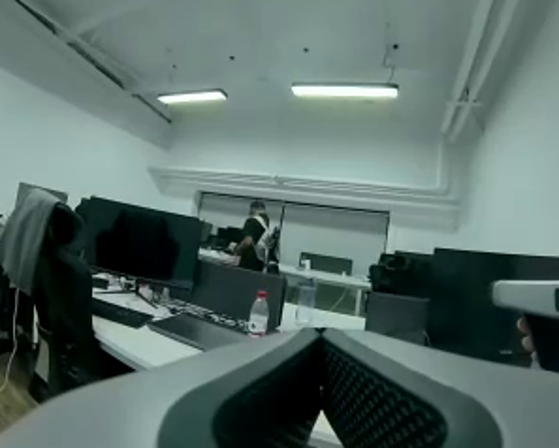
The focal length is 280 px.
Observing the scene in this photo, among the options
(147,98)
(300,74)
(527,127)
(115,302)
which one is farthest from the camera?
(147,98)

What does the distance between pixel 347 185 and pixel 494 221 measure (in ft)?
6.34

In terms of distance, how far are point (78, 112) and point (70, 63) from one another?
0.76m

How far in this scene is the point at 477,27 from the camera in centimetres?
143.7

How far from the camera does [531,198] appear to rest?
156.3 cm

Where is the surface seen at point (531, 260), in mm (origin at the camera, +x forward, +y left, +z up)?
(787, -890, -160)

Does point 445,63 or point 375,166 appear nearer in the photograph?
point 445,63

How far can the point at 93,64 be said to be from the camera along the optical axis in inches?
147.07

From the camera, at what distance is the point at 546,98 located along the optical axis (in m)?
1.31

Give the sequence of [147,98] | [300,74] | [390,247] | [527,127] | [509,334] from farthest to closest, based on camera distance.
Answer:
1. [147,98]
2. [390,247]
3. [300,74]
4. [527,127]
5. [509,334]

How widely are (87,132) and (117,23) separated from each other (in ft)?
5.72

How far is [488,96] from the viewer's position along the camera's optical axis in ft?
8.39

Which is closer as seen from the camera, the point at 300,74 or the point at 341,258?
the point at 300,74

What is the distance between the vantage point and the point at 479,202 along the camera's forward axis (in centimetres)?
277.8

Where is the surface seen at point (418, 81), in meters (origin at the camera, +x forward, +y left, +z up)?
(3.080, -1.780, 1.822)

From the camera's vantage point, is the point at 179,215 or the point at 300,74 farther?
the point at 300,74

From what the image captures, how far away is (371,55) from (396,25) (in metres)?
0.54

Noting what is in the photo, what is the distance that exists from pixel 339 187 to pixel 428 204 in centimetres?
128.2

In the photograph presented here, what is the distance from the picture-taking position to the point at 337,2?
221.5cm

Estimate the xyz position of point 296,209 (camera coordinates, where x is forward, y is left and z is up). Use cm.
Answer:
(469.1, -27.7, 23.2)

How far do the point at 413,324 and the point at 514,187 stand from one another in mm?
1779

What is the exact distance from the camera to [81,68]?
11.823 feet

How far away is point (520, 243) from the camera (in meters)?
1.69
